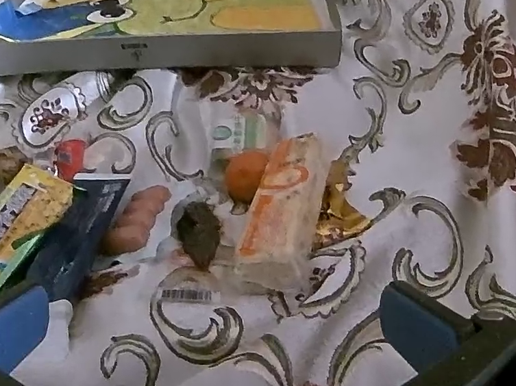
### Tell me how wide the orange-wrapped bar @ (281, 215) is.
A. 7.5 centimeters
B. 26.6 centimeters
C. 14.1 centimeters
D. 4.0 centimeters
D

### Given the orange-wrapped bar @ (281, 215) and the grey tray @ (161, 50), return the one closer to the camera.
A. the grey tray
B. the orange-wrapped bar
B

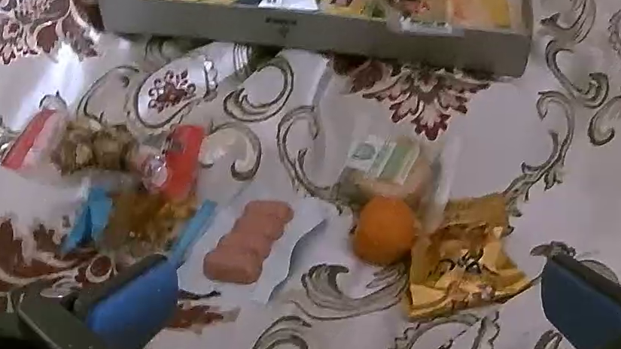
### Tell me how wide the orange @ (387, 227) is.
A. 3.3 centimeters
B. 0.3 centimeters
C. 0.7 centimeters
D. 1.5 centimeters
A

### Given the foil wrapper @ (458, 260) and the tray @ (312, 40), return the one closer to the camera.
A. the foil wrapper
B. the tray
A

